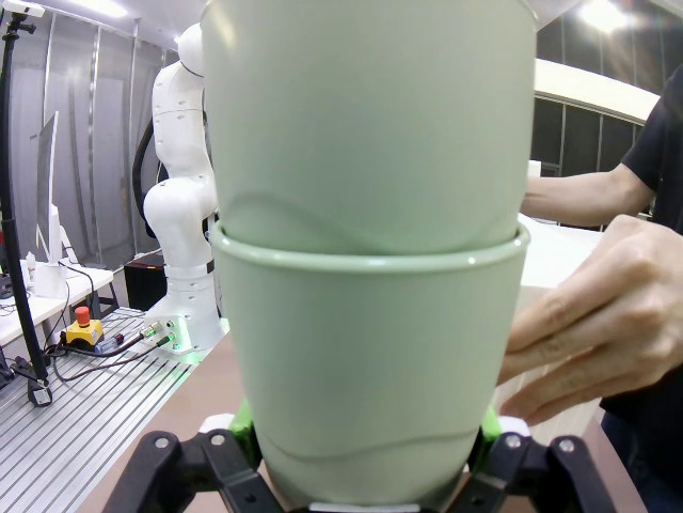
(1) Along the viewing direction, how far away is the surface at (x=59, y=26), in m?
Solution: 2.106 meters
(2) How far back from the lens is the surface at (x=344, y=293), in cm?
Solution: 6.2 centimeters
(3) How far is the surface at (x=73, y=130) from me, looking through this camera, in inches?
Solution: 106.2 inches
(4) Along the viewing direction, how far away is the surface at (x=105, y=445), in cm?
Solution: 52.5 centimeters
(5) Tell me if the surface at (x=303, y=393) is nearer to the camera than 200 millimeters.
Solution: yes
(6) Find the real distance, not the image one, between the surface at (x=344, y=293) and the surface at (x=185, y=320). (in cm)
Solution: 85.8 centimeters
